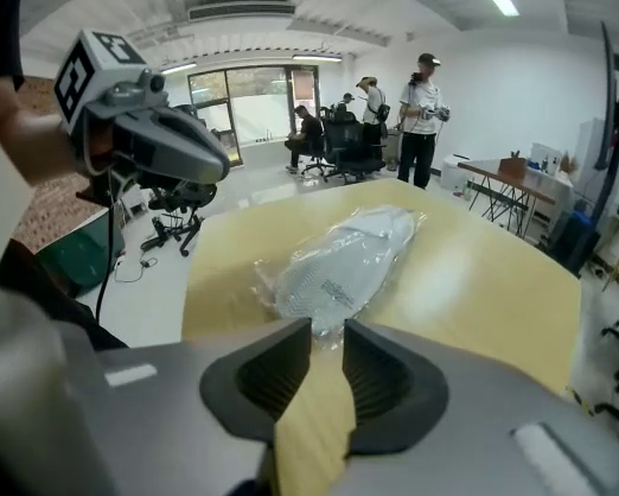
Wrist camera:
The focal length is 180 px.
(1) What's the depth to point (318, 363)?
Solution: 16.1 centimeters
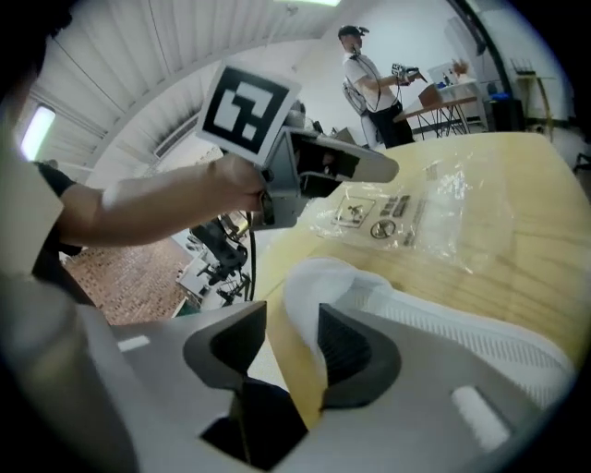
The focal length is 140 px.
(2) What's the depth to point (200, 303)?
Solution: 258.4 centimeters
